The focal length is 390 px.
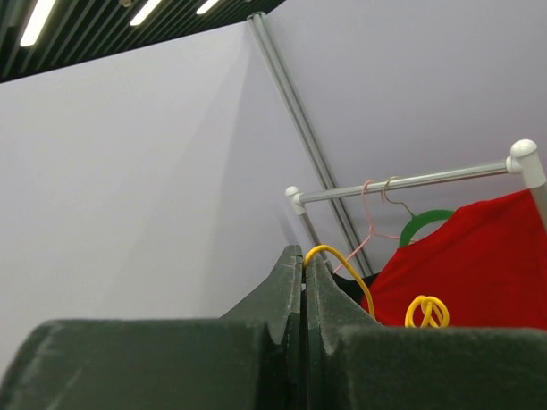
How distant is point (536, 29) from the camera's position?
569mm

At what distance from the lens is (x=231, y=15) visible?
4.715 meters

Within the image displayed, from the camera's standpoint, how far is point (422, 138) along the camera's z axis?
0.780 metres

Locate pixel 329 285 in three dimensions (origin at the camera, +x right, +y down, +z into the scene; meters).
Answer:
(0.015, 0.022, 0.105)

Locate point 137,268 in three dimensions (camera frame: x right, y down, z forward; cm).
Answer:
(-23.6, 11.1, 69.4)

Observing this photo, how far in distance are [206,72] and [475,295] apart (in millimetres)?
698

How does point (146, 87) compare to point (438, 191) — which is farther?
point (438, 191)

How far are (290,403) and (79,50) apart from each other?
15.109ft

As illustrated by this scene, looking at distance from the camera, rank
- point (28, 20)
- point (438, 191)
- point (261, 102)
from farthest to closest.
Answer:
point (28, 20), point (261, 102), point (438, 191)

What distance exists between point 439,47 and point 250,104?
1.369ft

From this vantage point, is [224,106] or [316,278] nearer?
[316,278]

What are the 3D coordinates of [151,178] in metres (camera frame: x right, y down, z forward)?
(-0.222, -0.049, 0.729)

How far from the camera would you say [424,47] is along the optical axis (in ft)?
2.277

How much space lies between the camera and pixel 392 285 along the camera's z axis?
717mm

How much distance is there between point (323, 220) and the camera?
0.997m

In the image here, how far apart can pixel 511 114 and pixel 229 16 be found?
468.7cm

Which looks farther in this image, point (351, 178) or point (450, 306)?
point (351, 178)

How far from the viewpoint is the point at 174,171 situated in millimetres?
760

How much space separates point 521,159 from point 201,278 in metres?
0.583

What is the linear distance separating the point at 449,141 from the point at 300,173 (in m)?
0.364

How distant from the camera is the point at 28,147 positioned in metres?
0.613

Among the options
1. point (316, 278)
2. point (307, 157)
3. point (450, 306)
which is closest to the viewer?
point (316, 278)

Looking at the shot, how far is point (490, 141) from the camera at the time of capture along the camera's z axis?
692 millimetres
